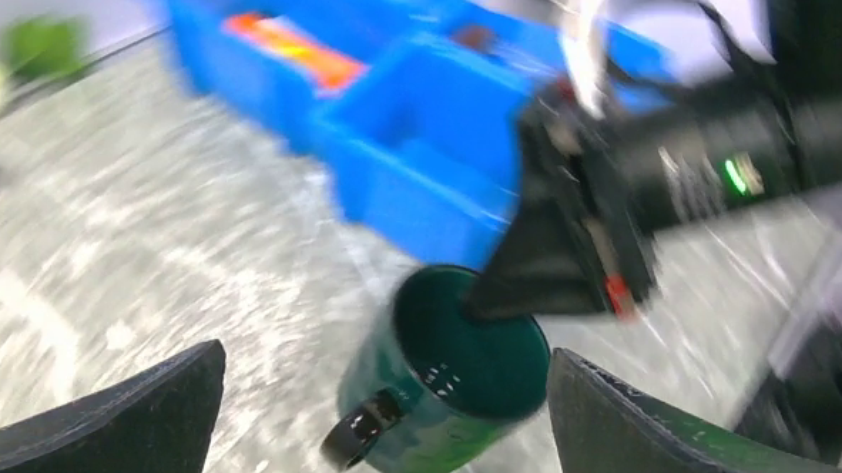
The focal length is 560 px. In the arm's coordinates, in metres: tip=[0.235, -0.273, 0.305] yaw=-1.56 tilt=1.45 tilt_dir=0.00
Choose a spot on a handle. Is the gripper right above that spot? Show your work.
Handle: pixel (354, 436)
Where the gripper would land: (360, 459)
Error right in the picture ≈ -0.004 m
Error up in the picture ≈ 0.008 m
Picture right, in the arm's axes = (cos(yaw), sin(yaw)) = (cos(-1.56), sin(-1.56)) = (0.011, -1.000)
Picture up, in the arm's axes = (-sin(yaw), cos(yaw)) = (1.000, 0.011)
Move = error right · picture right + error up · picture up = -0.004 · (0.011, -1.000) + 0.008 · (1.000, 0.011) = (0.008, 0.004) m
New position = tip + move = (0.235, -0.273) + (0.008, 0.004) = (0.243, -0.269) m
Distance to move = √(0.008² + 0.004²) = 0.009 m
Lined up (within 0.02 m)? 0.009 < 0.02, so yes
